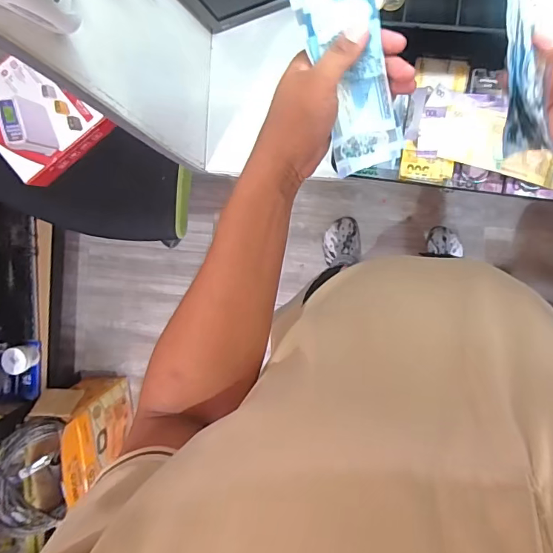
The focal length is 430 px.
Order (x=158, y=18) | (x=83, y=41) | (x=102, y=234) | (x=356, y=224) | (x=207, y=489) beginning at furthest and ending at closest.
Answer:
1. (x=102, y=234)
2. (x=356, y=224)
3. (x=158, y=18)
4. (x=83, y=41)
5. (x=207, y=489)

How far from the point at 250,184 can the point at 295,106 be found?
7.1 cm

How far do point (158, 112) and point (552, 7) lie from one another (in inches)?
15.47

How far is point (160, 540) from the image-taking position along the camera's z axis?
19.3cm

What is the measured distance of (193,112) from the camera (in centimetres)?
57.3

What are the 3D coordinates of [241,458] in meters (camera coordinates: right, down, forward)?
(-0.015, 0.081, 0.212)

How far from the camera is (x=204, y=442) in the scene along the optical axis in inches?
9.35

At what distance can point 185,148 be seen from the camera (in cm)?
56.2

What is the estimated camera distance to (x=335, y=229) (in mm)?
1324

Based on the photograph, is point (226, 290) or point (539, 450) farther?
point (226, 290)

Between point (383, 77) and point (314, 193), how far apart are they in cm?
98.4

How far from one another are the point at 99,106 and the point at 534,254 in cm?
119.2

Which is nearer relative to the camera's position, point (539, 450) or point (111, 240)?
point (539, 450)

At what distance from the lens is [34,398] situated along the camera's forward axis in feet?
4.72

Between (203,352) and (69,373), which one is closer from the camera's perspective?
(203,352)

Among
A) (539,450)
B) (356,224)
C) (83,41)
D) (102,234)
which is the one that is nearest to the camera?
(539,450)

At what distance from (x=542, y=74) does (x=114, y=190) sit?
141.0cm

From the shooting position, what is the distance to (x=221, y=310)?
374 mm

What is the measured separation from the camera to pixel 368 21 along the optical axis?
31.9 centimetres

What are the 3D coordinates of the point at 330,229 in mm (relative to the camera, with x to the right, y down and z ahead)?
(171, -153, 1342)

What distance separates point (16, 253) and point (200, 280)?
1233 millimetres

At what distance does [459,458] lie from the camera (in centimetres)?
17.6

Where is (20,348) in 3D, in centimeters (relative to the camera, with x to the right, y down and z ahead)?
(-74.7, 20.0, 140.0)
